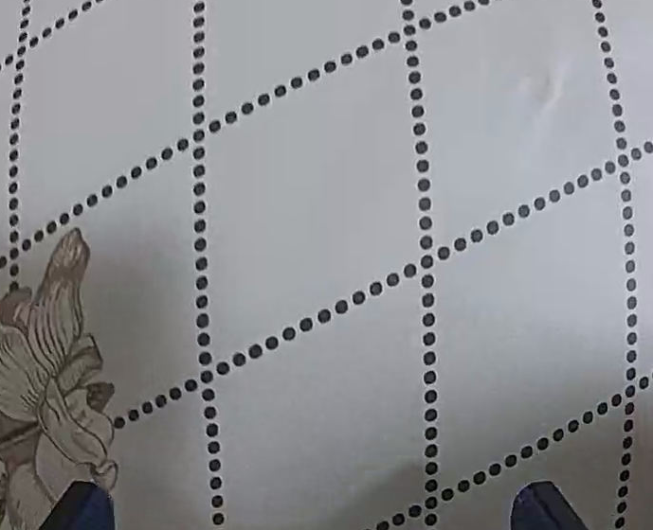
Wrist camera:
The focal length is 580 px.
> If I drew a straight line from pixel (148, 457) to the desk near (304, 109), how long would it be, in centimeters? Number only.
15.0
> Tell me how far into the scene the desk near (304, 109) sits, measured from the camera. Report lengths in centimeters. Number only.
21.9
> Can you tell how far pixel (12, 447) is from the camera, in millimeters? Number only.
217
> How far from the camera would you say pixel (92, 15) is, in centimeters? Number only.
22.6
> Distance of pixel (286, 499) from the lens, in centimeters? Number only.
21.2
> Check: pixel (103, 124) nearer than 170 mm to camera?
no
